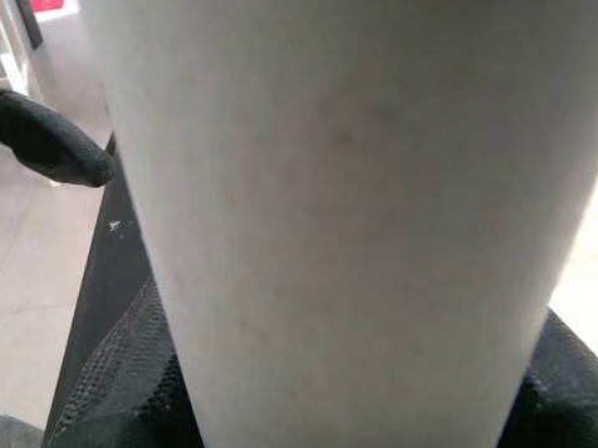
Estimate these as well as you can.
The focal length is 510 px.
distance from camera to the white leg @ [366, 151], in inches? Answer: about 1.7 inches
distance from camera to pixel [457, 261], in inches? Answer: about 1.9 inches
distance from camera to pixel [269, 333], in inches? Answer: about 2.1 inches
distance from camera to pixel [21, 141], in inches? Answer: about 8.4 inches
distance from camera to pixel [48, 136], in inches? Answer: about 8.0 inches
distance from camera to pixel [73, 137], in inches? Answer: about 7.8 inches
